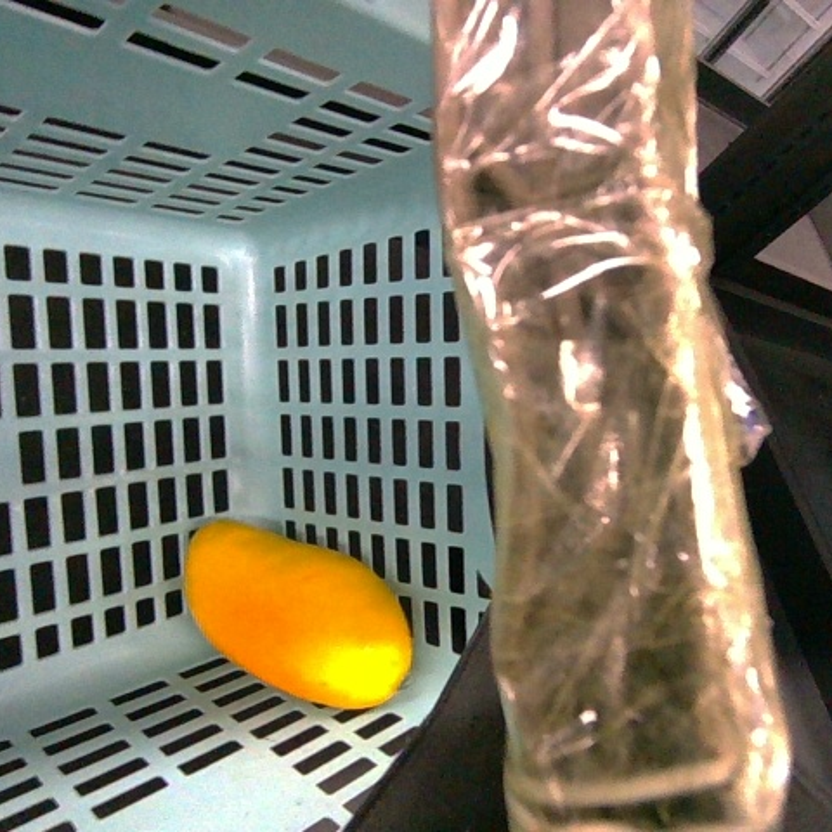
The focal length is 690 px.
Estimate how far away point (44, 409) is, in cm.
27.1
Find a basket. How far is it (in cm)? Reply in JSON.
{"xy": [97, 347], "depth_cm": 28.5}
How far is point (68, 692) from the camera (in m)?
0.275
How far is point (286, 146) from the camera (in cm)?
22.5
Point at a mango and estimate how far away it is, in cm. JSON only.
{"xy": [297, 616], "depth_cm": 26.3}
